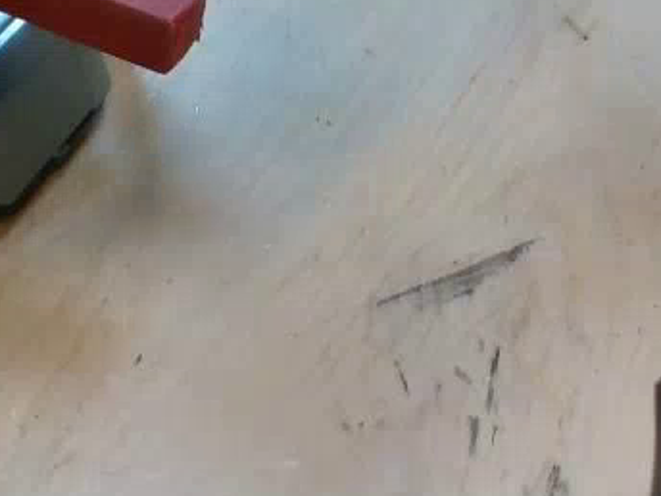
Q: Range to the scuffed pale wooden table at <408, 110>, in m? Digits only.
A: 0.464
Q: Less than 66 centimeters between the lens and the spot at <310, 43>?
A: yes
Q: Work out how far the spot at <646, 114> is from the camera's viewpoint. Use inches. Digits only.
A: 18.8
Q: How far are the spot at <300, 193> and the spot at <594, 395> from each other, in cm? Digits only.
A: 12.5
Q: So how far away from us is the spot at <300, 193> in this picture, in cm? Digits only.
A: 42.7
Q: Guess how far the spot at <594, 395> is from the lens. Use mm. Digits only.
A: 382
